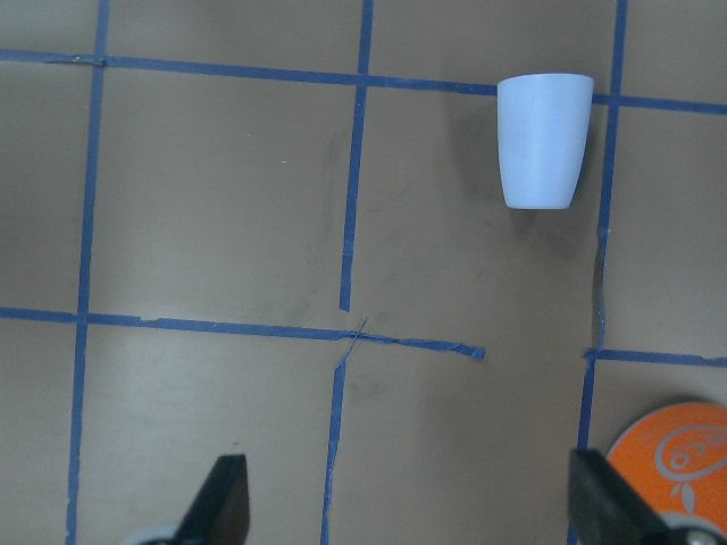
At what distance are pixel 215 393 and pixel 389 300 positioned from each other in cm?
18.7

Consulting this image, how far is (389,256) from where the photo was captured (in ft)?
1.63

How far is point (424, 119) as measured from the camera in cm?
49.0

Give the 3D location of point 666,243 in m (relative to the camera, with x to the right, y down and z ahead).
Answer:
(0.286, -0.029, 0.500)

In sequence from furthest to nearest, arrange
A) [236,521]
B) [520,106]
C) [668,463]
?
[668,463], [520,106], [236,521]

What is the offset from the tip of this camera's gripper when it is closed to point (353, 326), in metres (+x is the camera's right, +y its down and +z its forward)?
(-0.023, -0.008, 0.339)

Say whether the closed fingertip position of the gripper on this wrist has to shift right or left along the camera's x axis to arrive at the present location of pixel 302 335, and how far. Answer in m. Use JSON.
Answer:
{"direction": "left", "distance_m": 0.071}

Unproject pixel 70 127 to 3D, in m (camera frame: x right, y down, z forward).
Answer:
(-0.271, -0.135, 0.485)

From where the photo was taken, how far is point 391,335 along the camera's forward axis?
0.50m

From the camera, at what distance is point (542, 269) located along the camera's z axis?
500mm

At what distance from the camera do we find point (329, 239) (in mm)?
494

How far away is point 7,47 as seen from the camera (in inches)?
18.90

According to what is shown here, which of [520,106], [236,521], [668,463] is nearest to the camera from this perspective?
[236,521]

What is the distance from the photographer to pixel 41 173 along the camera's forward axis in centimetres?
48.7

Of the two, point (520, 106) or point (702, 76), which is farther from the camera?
point (702, 76)

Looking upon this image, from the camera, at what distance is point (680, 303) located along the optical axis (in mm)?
503

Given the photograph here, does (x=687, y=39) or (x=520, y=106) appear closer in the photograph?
(x=520, y=106)

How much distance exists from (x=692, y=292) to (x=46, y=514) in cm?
65.5

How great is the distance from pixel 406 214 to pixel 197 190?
0.20 metres

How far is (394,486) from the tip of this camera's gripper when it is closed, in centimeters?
37.7

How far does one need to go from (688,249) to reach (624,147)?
11.6cm

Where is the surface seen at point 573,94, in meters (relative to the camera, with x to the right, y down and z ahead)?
(0.166, -0.144, 0.421)

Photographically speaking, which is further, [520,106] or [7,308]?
[7,308]

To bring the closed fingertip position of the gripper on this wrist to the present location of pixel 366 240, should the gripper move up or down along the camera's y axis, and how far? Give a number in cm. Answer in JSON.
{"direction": "up", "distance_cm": 9.0}

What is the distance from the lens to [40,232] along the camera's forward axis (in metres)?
0.49

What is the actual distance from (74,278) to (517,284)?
41.6 centimetres

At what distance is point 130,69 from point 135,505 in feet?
1.35
